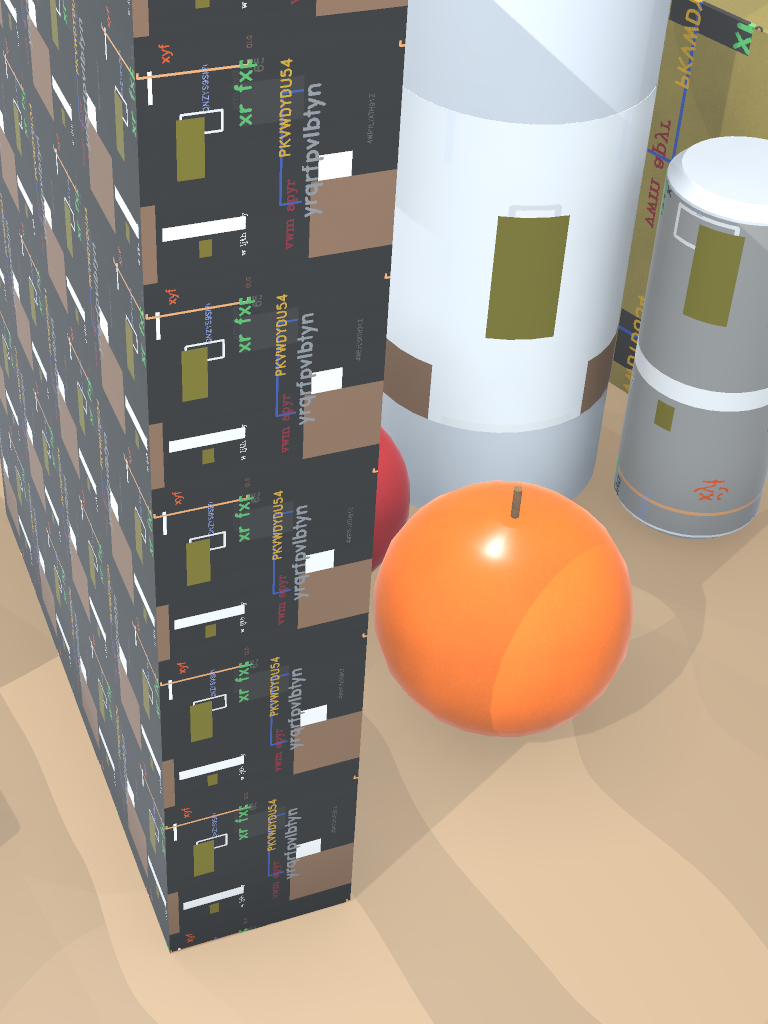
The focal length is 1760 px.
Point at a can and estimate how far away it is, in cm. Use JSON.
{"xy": [702, 349], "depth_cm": 56.9}
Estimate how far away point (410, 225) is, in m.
0.563
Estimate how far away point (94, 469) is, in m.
0.431
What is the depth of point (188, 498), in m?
0.378
